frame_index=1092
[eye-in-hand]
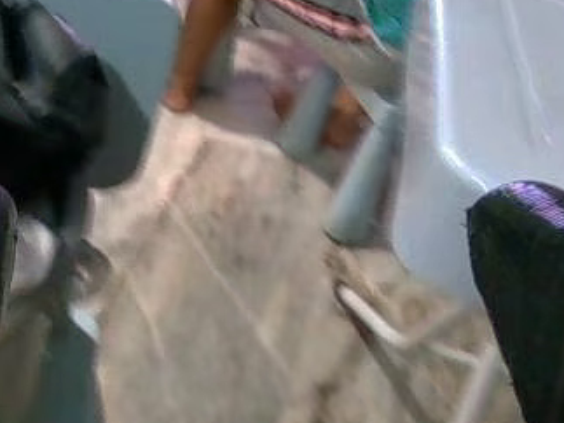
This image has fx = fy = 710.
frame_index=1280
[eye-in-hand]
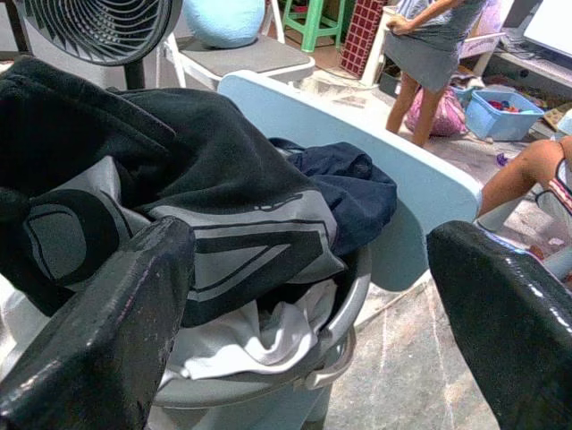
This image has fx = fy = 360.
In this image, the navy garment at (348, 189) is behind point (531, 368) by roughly 299 millimeters.
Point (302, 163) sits 409 millimeters from the camera.
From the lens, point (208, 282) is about 234 millimeters away.
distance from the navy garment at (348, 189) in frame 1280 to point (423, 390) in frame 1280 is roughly 753 millimeters
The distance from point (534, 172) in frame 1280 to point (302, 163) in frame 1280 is 905 millimeters.
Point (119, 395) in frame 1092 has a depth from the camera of 1007 millimeters.
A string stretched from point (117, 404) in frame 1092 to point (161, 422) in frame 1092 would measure 66 millimeters.
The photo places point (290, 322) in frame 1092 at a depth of 1175 millimeters.
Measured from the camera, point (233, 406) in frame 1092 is 1041 millimeters away.
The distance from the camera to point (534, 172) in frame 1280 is 1006 millimeters.
